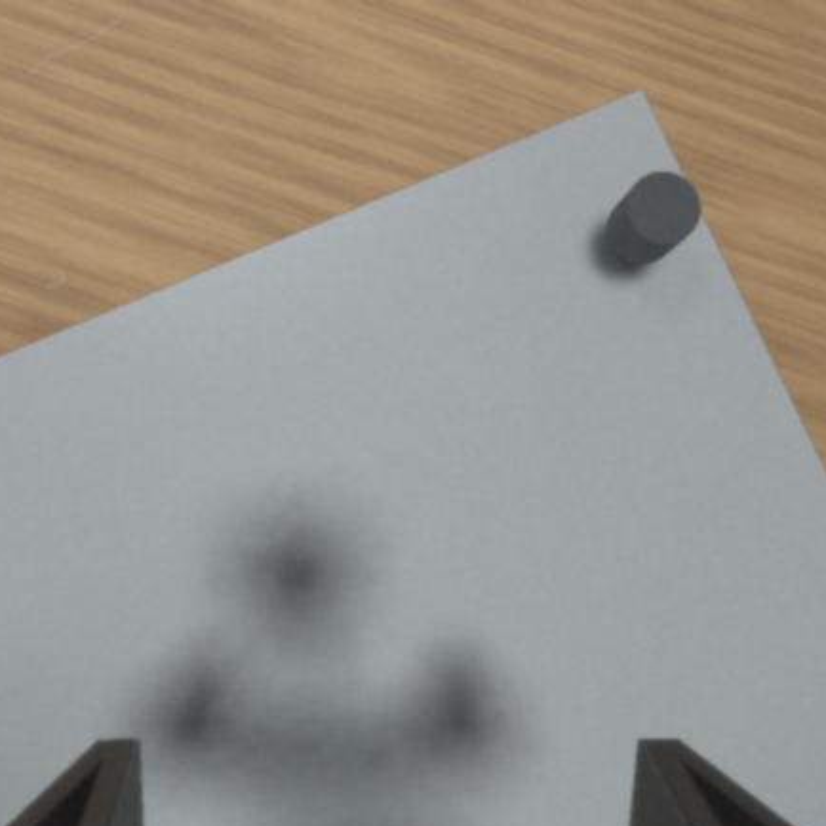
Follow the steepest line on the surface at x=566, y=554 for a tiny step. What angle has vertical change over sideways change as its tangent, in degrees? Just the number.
0
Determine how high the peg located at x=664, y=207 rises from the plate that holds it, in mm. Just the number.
15
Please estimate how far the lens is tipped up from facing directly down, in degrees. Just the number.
10
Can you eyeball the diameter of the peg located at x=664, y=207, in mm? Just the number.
15
